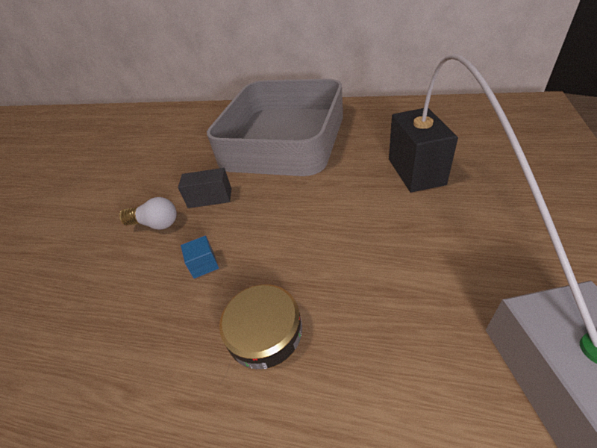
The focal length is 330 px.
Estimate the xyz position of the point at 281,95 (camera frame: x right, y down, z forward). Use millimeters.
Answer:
(-37, -279, 727)

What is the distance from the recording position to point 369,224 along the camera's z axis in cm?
46.8

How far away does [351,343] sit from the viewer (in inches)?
13.77

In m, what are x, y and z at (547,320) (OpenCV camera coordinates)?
(0.208, 0.081, 0.278)

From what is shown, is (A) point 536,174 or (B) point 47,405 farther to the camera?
(A) point 536,174

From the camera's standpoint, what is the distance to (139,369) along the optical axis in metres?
0.36

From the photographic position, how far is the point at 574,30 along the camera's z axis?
188.9 cm

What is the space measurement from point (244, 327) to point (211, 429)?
0.09 metres

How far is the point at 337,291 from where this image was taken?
0.40m

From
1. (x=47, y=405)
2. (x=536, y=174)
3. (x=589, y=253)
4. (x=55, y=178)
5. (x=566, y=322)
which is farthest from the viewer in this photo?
(x=55, y=178)

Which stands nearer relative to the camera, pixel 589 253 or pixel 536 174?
pixel 589 253

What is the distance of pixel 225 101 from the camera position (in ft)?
2.71

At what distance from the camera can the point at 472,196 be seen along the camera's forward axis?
0.48 m

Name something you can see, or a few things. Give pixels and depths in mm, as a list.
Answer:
- can [261, 326]: 338 mm
- bin [279, 120]: 712 mm
- cube [199, 257]: 418 mm
- box [205, 187]: 517 mm

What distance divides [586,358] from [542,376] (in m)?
0.03

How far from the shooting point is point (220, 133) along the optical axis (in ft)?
2.04

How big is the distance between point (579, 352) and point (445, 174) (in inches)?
11.25

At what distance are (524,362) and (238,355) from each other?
25.6 centimetres
